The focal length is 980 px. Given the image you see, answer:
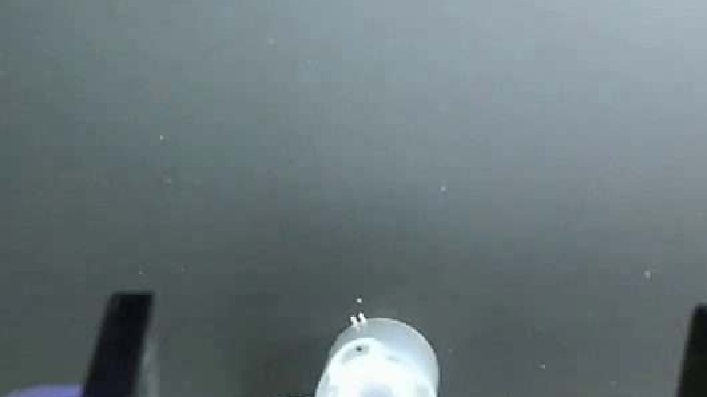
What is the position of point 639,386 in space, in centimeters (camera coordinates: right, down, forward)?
(14.5, 9.7, 52.0)

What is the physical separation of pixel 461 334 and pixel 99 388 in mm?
415

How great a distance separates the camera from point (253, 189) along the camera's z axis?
521mm

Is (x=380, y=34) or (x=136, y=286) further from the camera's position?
(x=136, y=286)

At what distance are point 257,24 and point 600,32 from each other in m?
0.168

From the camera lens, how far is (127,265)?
21.15 inches

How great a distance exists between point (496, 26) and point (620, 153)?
87 mm

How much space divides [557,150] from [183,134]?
0.630 ft

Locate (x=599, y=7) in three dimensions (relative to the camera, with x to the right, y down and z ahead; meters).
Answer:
(0.115, -0.091, 0.487)

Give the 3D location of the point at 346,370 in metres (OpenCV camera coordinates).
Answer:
(-0.004, 0.086, 0.486)

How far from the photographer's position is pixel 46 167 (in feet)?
1.743

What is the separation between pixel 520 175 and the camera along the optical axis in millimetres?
505

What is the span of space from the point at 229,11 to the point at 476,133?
14.0cm

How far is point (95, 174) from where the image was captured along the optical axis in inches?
20.82

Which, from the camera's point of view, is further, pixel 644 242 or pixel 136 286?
pixel 136 286

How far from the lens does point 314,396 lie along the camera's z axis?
54.0 cm

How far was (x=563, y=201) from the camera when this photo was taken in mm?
506

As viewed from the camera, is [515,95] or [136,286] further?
[136,286]

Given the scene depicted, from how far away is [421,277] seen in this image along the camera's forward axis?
52.1cm

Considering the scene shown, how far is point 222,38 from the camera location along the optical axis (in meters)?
0.507

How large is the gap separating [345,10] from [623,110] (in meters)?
0.144
